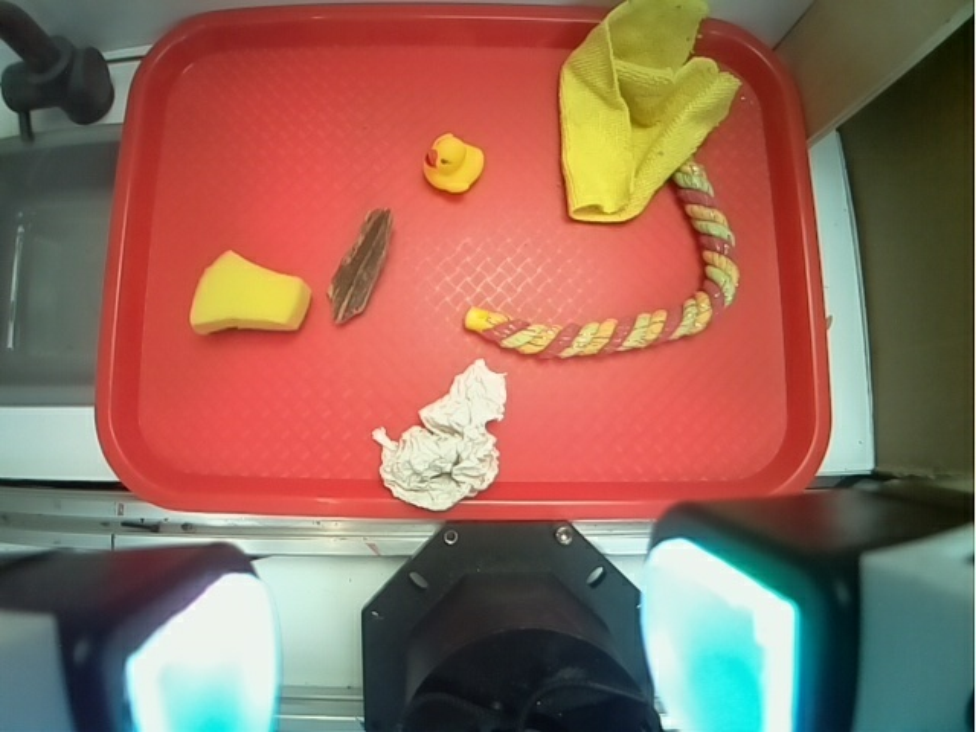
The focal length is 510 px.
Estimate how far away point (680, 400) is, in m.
0.283
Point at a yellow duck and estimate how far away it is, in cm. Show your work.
Position in the image: (453, 162)
Edge pixels: (429, 153), (478, 179)
Size in the image = √((478 - 429)² + (179 - 153)²) = 55 px
Real size ≈ 3.0 cm
Depth = focal length · real size / size in the image = 510 · 3.0 / 55 = 27.8 cm
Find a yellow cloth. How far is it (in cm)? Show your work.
Position in the image: (633, 107)
Edge pixels: (573, 51), (692, 156)
Size in the image = √((692 - 573)² + (156 - 51)²) = 159 px
Real size ≈ 9.3 cm
Depth = focal length · real size / size in the image = 510 · 9.3 / 159 = 29.8 cm
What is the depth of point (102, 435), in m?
0.260
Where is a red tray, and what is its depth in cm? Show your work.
Position in the image: (275, 92)
Edge pixels: (107, 262), (818, 262)
Size in the image = 818 - 107 = 711 px
Real size ≈ 40.6 cm
Depth = focal length · real size / size in the image = 510 · 40.6 / 711 = 29.1 cm
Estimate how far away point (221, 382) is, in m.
0.274
